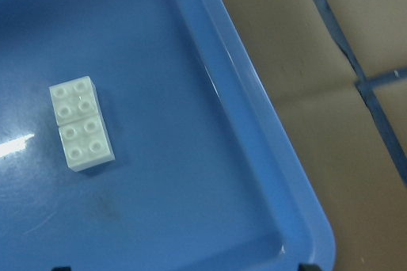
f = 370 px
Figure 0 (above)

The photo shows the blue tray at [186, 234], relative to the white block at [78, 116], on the right.
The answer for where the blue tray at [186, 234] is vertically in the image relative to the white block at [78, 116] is down.
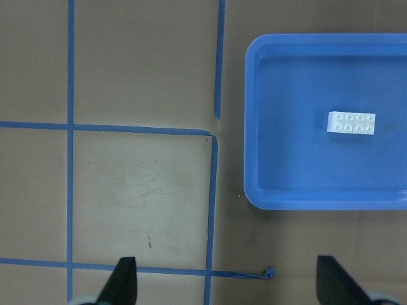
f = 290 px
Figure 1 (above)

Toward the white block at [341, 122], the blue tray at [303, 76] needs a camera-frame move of 5 cm right, 7 cm down and 1 cm back.
